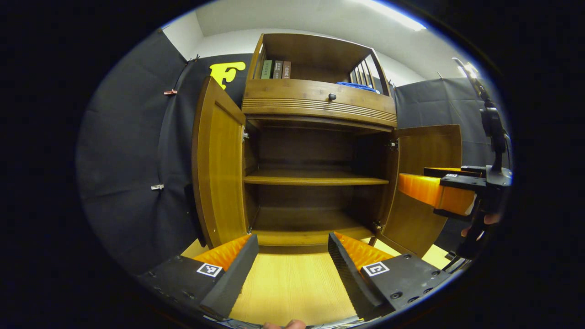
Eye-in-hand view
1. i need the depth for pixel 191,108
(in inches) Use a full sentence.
The estimated depth of pixel 191,108 from the camera is 28 in.
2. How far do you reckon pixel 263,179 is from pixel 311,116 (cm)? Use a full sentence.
A straight line from pixel 263,179 to pixel 311,116 would be 27 cm long.
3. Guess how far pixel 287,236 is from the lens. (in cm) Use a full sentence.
Seen from the camera, pixel 287,236 lies at a depth of 58 cm.
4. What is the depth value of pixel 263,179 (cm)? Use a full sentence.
Along the camera's viewing axis, pixel 263,179 is 46 cm out.
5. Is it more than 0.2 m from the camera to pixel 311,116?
yes
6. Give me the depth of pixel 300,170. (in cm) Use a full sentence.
From the lens, pixel 300,170 is about 71 cm away.
